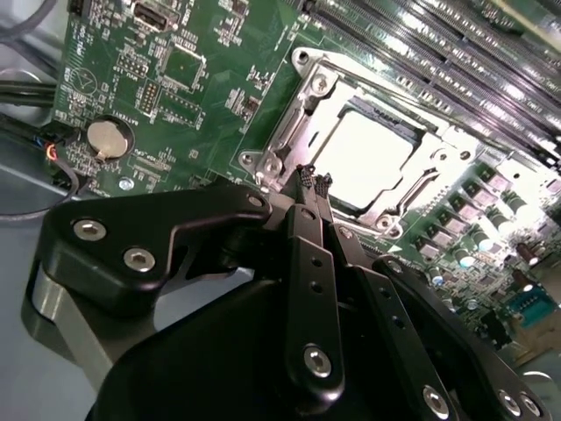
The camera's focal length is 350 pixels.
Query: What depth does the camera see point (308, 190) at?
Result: 14.7 centimeters
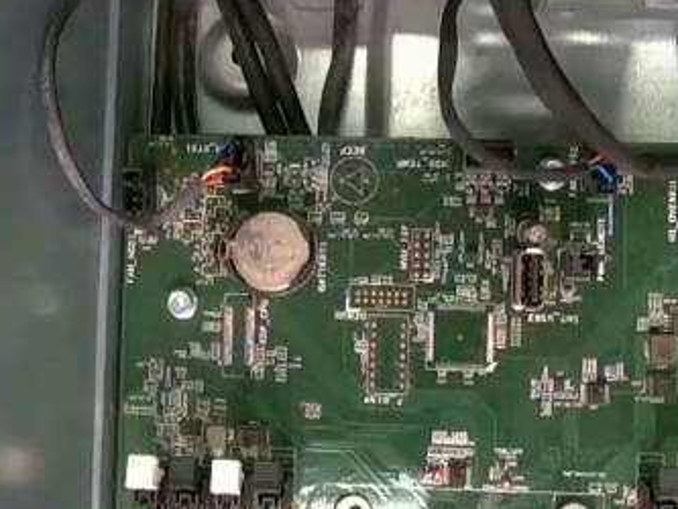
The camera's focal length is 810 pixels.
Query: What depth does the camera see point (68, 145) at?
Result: 17.8 centimeters
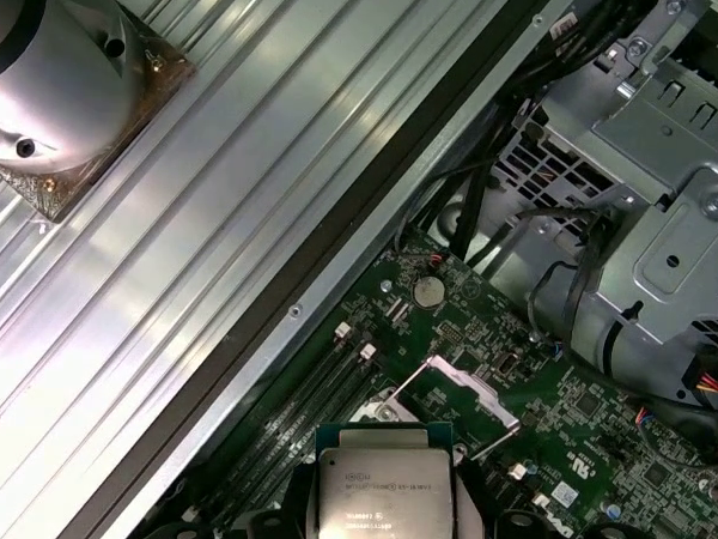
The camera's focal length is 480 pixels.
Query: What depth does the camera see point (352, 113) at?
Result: 35.7 centimeters
